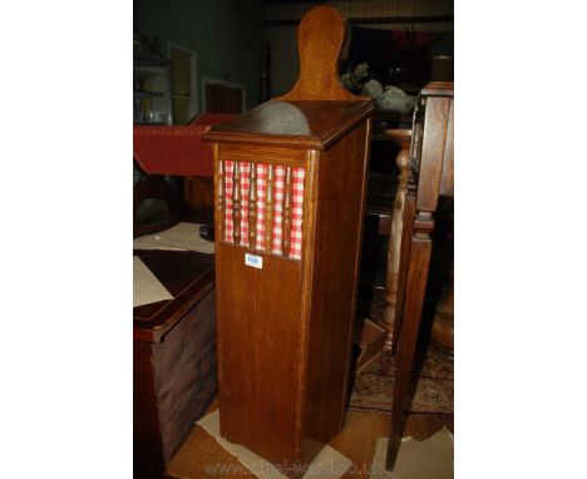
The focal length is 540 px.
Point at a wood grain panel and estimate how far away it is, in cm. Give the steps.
Location: (333, 286)
Edge pixels: (310, 459), (350, 133)
Size in pixels = sqrt((350 - 310)**2 + (459 - 133)**2) = 328 px
Real size ~ 65.6 cm
Depth = focal length * real size / size in pixels = 540 * 65.6 / 328 = 108.0 cm
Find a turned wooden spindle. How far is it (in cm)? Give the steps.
Location: (396, 230)
Edge pixels: (386, 350), (404, 129)
Size in pixels = sqrt((404 - 386)**2 + (350 - 129)**2) = 222 px
Real size ~ 66.3 cm
Depth = focal length * real size / size in pixels = 540 * 66.3 / 222 = 161.3 cm
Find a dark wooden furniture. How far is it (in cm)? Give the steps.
Location: (417, 233)
Edge pixels: (390, 467), (439, 83)
Size in pixels = sqrt((439 - 390)**2 + (467 - 83)**2) = 387 px
Real size ~ 71.1 cm
Depth = focal length * real size / size in pixels = 540 * 71.1 / 387 = 99.2 cm
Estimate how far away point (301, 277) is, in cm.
97.8
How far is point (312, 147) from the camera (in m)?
0.893
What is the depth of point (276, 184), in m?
0.973
